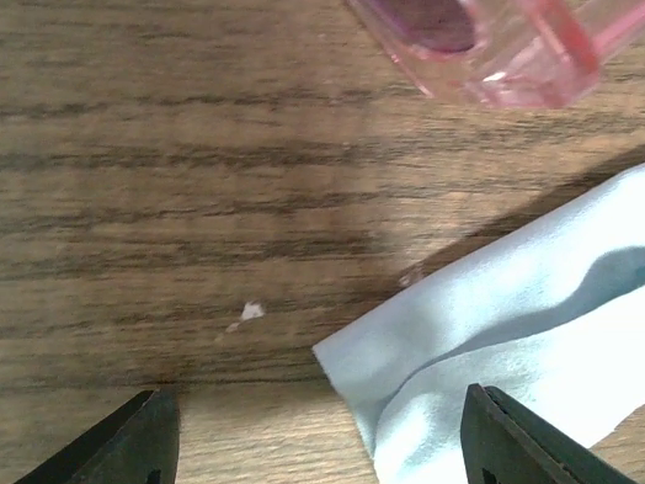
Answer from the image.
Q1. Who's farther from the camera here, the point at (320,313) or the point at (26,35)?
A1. point at (320,313)

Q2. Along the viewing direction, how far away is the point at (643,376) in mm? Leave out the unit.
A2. 116

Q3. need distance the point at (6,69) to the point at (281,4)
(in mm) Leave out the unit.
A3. 46

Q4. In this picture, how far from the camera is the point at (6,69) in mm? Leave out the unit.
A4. 76

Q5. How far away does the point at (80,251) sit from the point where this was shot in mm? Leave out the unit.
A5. 86

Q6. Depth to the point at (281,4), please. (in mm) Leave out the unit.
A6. 82

